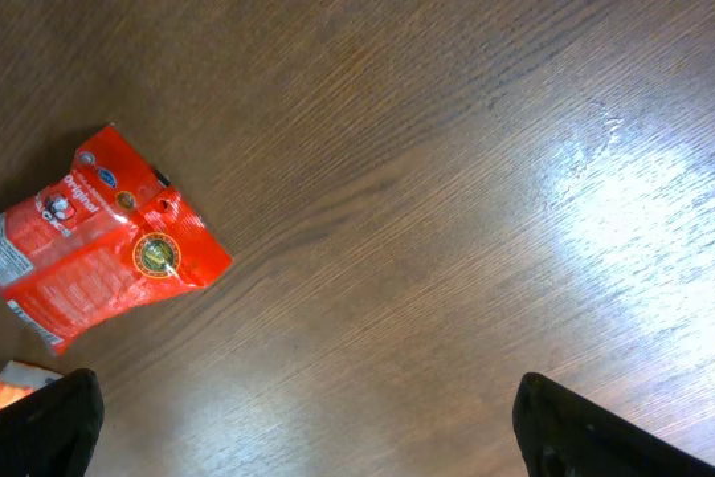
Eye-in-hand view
From the camera's view, the hand is located, with respect to the white barcode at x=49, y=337, on the right.
Compared with the red pouch, the jaws are further to the right in the image.
In image terms, the vertical direction the red pouch must move to reach the white barcode is down.
